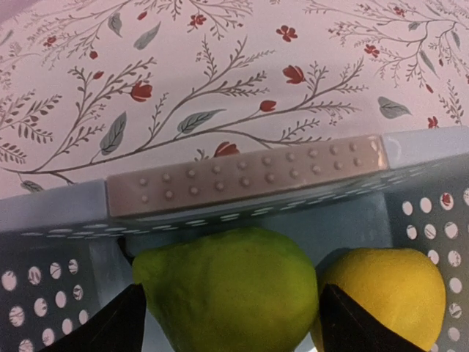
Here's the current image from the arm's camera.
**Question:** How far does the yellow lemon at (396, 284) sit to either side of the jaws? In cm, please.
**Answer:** 7 centimeters to the right.

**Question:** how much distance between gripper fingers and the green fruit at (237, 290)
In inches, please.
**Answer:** 1 inch.

